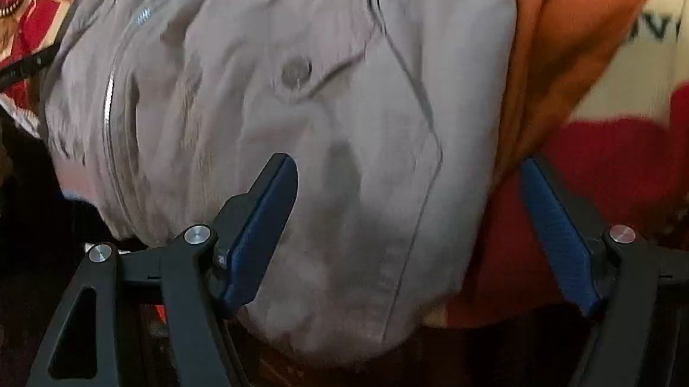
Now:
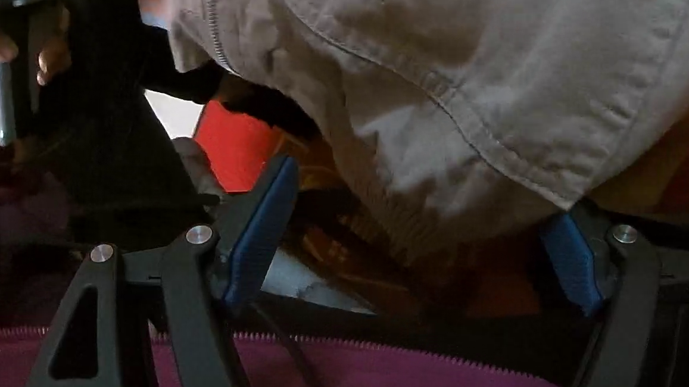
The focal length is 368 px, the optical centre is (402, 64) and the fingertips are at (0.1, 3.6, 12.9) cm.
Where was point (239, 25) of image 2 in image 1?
[144, 216]
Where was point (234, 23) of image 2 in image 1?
[140, 214]
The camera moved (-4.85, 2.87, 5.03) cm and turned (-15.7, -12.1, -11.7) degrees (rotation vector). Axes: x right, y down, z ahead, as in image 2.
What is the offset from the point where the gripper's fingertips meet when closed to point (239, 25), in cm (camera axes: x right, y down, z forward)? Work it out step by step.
Same point in image 1: (144, 216)
Lens distortion: too large to triangulate
Depth ≈ 15.5 cm
Right of the camera ≈ -7.4 cm
Down from the camera ≈ -1.8 cm
Offset = (right, down, depth) - fingertips = (-7.4, -1.8, 15.5) - (0.1, 3.6, 12.9) = (-7.5, -5.4, 2.6) cm
Between the fingers? no
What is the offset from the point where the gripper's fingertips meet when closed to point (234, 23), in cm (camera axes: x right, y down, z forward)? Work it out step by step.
Same point in image 1: (140, 214)
Lens distortion: too large to triangulate
Depth ≈ 15.6 cm
Right of the camera ≈ -7.7 cm
Down from the camera ≈ -1.9 cm
Offset = (right, down, depth) - fingertips = (-7.7, -1.9, 15.6) - (0.1, 3.6, 12.9) = (-7.8, -5.5, 2.7) cm
Between the fingers? no
